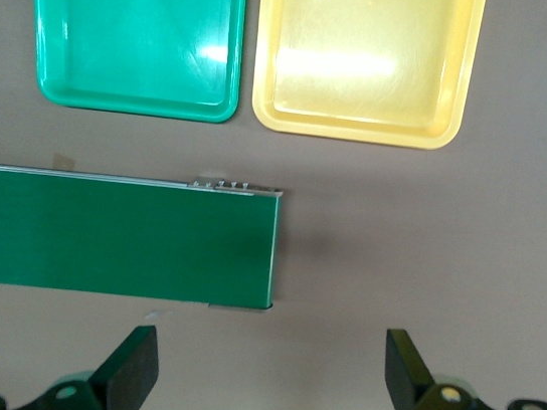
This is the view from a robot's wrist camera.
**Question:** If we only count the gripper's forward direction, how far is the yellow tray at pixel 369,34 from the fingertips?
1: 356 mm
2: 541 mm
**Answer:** 1

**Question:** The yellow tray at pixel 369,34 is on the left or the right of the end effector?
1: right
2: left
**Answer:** 1

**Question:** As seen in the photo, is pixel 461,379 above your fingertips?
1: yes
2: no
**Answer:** 2

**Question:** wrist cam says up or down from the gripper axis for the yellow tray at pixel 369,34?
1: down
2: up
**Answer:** 2

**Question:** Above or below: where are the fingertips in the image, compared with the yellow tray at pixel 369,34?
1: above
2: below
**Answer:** 2

